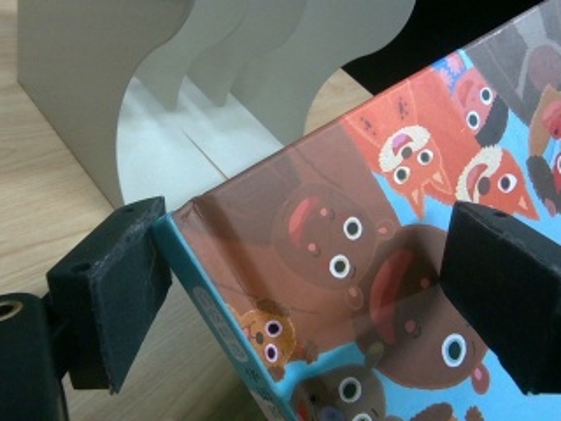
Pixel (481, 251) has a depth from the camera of 3.1 in.
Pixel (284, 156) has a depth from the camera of 3.5 in.
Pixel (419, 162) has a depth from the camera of 4.0 in.
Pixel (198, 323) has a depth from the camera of 7.2 in.
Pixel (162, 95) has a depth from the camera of 10.0 in.
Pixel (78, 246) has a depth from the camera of 2.7 in.
